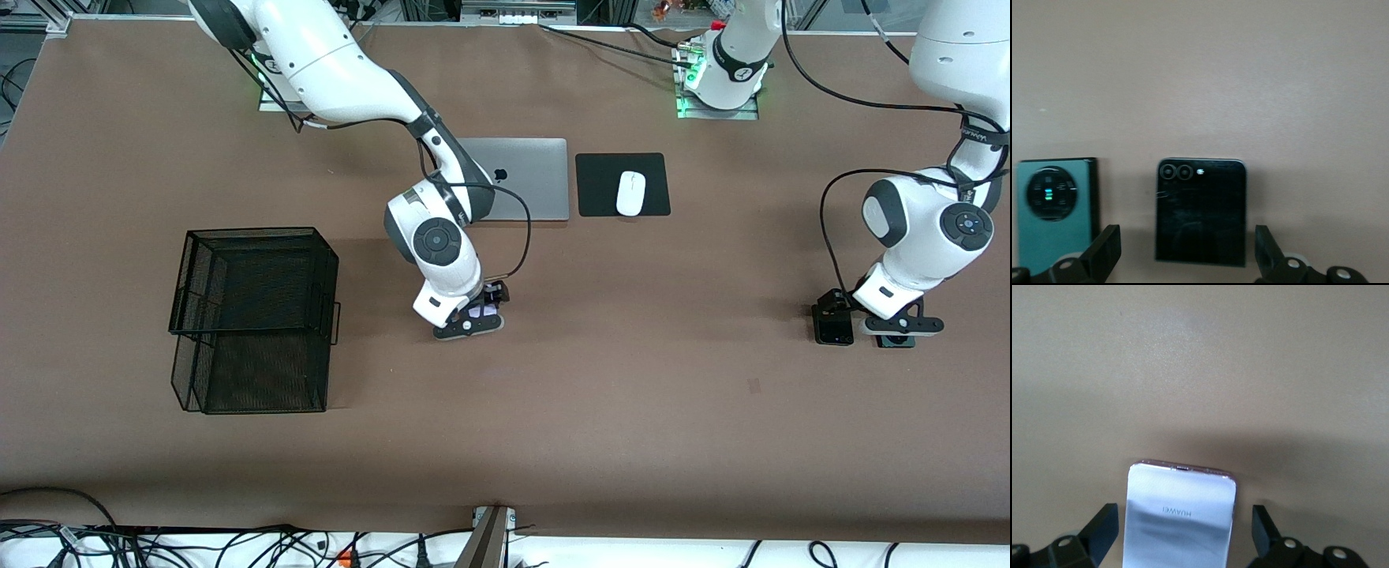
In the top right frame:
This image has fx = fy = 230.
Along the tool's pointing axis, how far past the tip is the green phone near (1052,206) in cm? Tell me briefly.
Close to 3cm.
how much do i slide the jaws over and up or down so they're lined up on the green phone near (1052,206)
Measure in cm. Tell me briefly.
About 12cm to the left and 1cm up.
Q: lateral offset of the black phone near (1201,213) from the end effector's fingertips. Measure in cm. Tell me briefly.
About 1cm to the right, I think.
